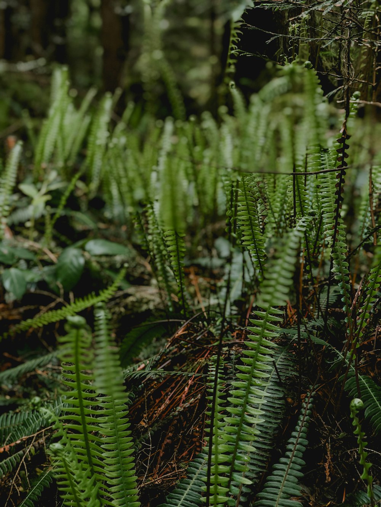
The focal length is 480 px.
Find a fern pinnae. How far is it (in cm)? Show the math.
Position in the image: (258, 361)
Edges: (229, 487), (301, 221)
Apparent span = sqrt((301 - 229)**2 + (487 - 221)**2) = 276 px
Real span ~ 35.5 cm
Distance = focal length * real span / apparent span = 480 * 35.5 / 276 = 61.7 cm
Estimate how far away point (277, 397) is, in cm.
67.5
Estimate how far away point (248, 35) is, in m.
0.82
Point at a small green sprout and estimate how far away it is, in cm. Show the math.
Position in the image: (362, 444)
Edges: (353, 399), (372, 504)
Apparent span = sqrt((372 - 353)**2 + (504 - 399)**2) = 107 px
Real span ~ 12.0 cm
Distance = focal length * real span / apparent span = 480 * 12.0 / 107 = 53.8 cm
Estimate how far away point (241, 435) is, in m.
0.61
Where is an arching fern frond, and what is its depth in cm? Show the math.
Position in the image: (288, 466)
Edges: (274, 506), (312, 393)
Apparent span = sqrt((312 - 274)**2 + (506 - 393)**2) = 119 px
Real span ~ 15.2 cm
Distance = focal length * real span / apparent span = 480 * 15.2 / 119 = 61.3 cm
